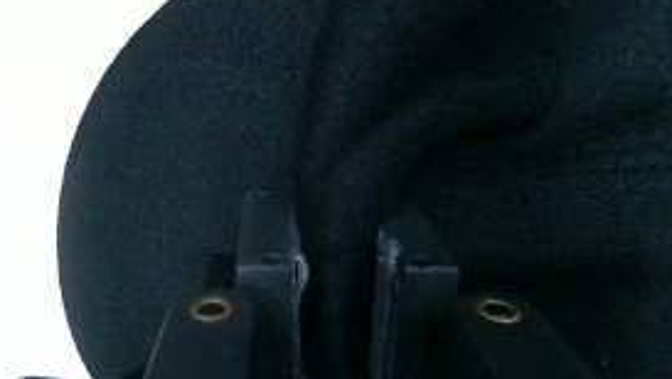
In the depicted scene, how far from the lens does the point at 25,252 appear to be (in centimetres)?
34.5

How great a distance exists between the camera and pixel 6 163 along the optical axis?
347 mm

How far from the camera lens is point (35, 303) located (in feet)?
1.124

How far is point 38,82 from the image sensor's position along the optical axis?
1.171 ft

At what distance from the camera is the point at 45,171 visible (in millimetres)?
353

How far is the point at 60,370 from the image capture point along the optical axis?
1.124ft

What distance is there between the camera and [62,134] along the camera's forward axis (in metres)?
0.358

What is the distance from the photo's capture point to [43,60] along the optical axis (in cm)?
35.9

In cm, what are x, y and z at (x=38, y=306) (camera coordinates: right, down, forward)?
(-20.4, 8.0, 34.3)

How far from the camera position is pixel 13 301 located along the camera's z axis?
339mm
